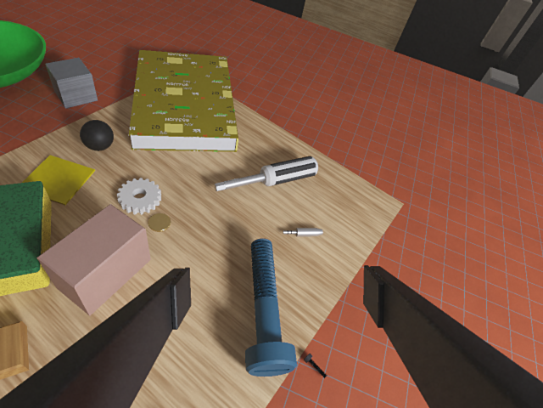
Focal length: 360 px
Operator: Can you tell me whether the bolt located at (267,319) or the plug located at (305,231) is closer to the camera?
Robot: The bolt.
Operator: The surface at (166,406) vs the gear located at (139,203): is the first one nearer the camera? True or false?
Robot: True.
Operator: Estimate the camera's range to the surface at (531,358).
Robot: 328 millimetres.
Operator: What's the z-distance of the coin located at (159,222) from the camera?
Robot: 348 millimetres.
